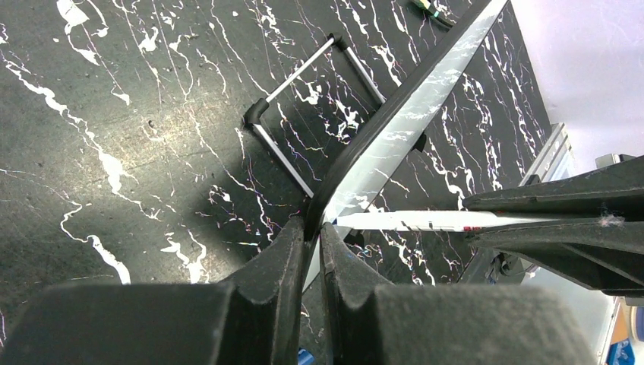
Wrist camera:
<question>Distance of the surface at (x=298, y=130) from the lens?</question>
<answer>~12.6 in</answer>
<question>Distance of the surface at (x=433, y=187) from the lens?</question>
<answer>~17.3 in</answer>
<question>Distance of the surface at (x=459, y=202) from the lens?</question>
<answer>~18.6 in</answer>
